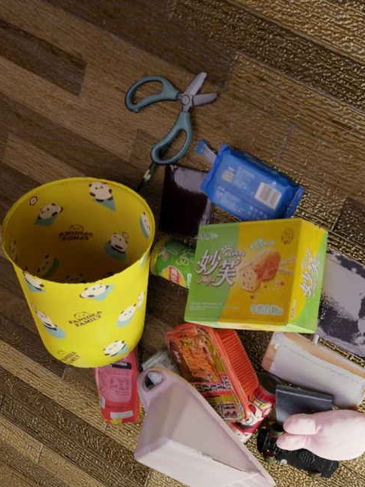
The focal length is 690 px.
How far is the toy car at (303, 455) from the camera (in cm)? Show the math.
Opposite edges: (258, 429), (331, 477)
Real size ~ 15.4 cm
Apparent size = sqrt((331 - 258)**2 + (477 - 429)**2) = 87 px
Distance from the camera = focal length * real size / apparent size = 690 * 15.4 / 87 = 122.1 cm
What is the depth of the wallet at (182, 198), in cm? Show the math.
Opposite edges: (186, 167), (186, 239)
Real size ~ 12.3 cm
Apparent size = 239 - 167 = 72 px
Distance from the camera = focal length * real size / apparent size = 690 * 12.3 / 72 = 117.9 cm
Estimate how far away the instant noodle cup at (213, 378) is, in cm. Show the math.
Opposite edges: (194, 323), (241, 423)
Real size ~ 18.9 cm
Apparent size = sqrt((241 - 194)**2 + (423 - 323)**2) = 110 px
Distance from the camera = focal length * real size / apparent size = 690 * 18.9 / 110 = 118.6 cm
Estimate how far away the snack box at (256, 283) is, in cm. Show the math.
Opposite edges: (191, 276), (323, 276)
Real size ~ 19.7 cm
Apparent size = 323 - 191 = 132 px
Distance from the camera = focal length * real size / apparent size = 690 * 19.7 / 132 = 103.0 cm
